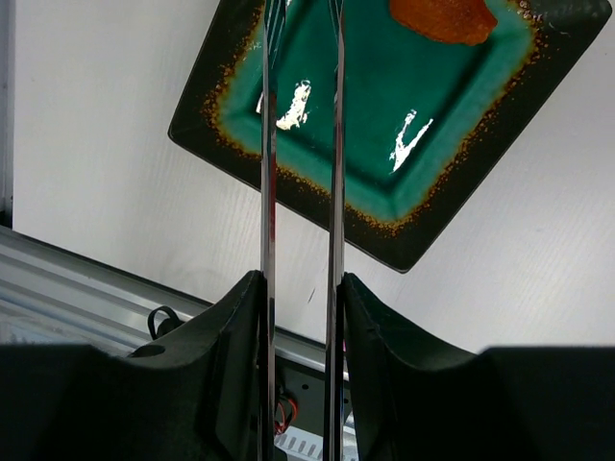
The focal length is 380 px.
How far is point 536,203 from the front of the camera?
27.5 cm

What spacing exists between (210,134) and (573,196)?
0.266 meters

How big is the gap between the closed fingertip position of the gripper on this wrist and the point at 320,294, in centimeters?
17.9

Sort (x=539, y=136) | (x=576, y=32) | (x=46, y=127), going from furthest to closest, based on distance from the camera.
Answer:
(x=46, y=127) > (x=539, y=136) > (x=576, y=32)

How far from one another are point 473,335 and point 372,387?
0.901 ft

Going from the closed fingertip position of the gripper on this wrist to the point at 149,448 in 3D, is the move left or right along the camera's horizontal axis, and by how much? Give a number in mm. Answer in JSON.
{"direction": "left", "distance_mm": 19}

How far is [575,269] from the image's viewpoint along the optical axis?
0.289m

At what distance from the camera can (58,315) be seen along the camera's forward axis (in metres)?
0.363

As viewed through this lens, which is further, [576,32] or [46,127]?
[46,127]

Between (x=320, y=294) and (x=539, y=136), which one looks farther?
(x=320, y=294)

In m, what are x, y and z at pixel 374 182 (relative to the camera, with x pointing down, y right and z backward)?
(-0.037, 0.048, -0.274)

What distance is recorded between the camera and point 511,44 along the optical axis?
9.08 inches

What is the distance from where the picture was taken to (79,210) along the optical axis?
32.5 cm

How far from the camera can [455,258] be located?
0.298 metres

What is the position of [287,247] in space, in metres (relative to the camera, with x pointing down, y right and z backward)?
(0.011, -0.018, -0.313)

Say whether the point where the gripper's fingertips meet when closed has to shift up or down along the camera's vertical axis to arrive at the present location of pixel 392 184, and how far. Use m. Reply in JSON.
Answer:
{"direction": "up", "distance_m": 0.055}

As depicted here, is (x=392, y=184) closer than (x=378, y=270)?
Yes

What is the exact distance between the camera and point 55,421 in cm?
3.1

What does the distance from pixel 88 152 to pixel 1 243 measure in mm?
136

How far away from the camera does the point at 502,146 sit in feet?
0.802

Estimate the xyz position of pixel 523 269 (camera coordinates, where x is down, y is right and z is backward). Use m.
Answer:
(0.028, 0.170, -0.295)

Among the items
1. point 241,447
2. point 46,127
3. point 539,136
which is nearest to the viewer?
point 241,447

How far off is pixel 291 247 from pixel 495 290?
0.170 meters

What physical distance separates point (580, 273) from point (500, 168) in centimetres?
10.9

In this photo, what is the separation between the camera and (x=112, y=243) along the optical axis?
0.333 meters

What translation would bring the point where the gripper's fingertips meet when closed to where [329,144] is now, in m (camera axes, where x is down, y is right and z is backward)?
(-0.083, 0.016, -0.119)

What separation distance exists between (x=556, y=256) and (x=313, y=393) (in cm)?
24.2
